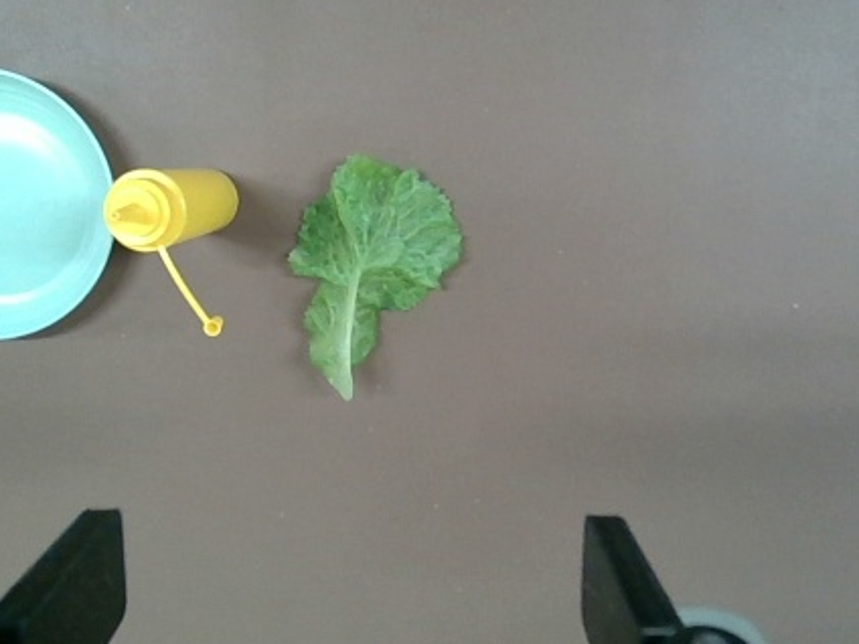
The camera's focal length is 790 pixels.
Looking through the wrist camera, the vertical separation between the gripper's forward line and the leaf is 2.1 cm up.
